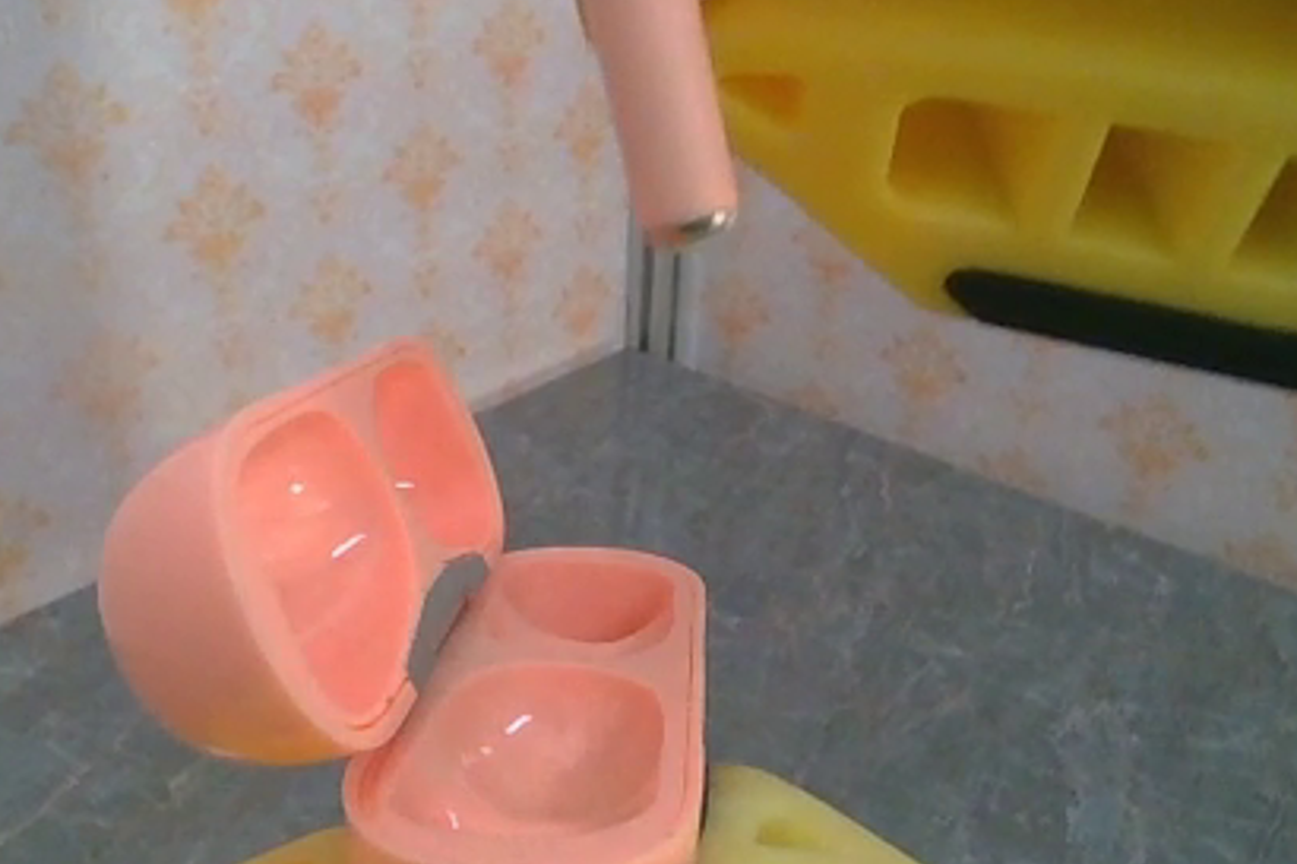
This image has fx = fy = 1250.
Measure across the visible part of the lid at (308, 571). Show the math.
True size: about 2.1 cm
Edges: (239, 414), (382, 738)
Size in pixels = sqrt((382 - 239)^2 + (738 - 414)^2) = 354 px
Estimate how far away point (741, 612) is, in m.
0.602
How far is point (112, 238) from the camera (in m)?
0.593
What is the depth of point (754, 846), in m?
0.077
